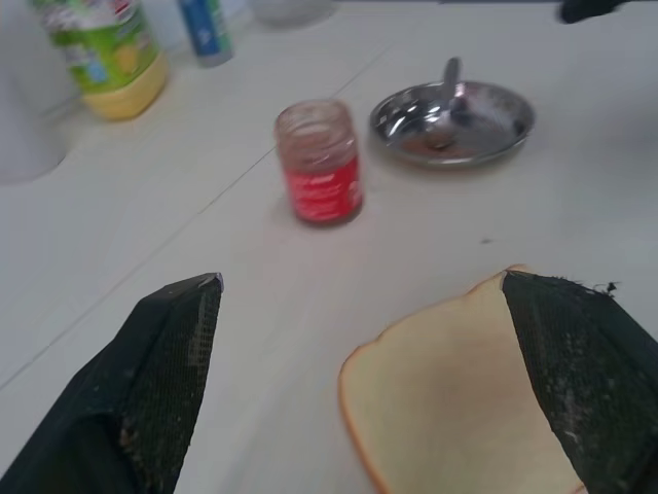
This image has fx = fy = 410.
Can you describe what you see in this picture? A slice of bread lies on a white table between two dark gripper fingers, with a red-labelled jar, a shiny dish holding a spoon, and some other containers farther back.
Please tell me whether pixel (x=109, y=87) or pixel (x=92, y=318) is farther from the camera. pixel (x=109, y=87)
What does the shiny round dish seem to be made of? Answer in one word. Metal
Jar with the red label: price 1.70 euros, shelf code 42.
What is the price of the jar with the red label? The jar with the red label costs 1.70 euros.
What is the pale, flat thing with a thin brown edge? It is a slice of bread.
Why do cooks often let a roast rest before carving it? Resting helps the meat keep more of its juices when it is cut.
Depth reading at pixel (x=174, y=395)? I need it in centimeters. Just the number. 7.1
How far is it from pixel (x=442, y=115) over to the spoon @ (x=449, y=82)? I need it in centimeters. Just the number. 3.3
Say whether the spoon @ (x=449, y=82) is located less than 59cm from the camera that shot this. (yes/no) Yes
